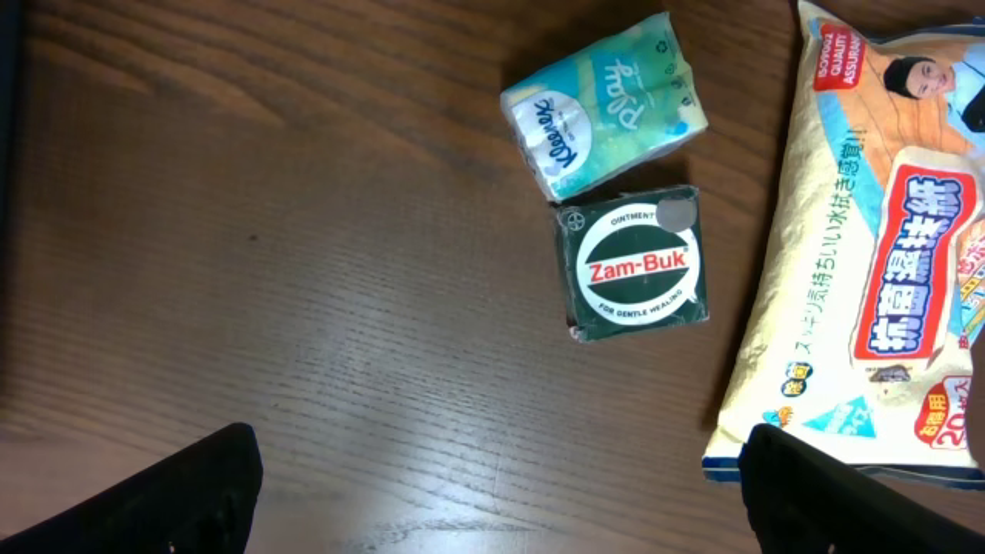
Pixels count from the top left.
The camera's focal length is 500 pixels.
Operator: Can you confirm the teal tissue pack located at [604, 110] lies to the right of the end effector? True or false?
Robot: true
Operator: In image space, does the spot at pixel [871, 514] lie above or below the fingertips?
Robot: below
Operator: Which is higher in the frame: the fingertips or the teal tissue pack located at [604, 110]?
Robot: the teal tissue pack located at [604, 110]
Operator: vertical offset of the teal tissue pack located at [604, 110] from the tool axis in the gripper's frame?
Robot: up: 4.4 cm
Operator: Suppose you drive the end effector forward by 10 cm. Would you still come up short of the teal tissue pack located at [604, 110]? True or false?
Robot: true
